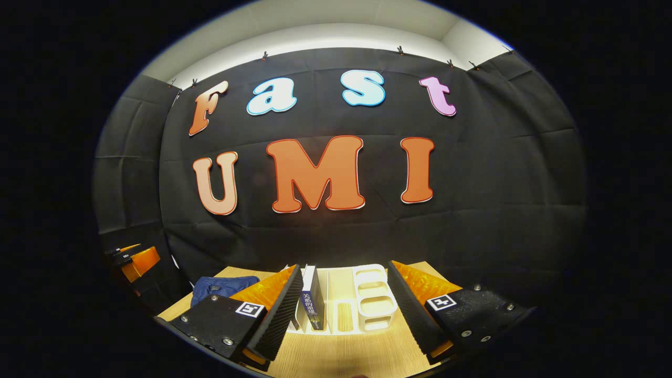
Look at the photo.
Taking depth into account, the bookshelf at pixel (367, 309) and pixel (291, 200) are 505 millimetres apart.
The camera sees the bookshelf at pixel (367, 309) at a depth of 337 millimetres.
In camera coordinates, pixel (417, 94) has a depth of 600 millimetres.
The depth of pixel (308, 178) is 628 millimetres.
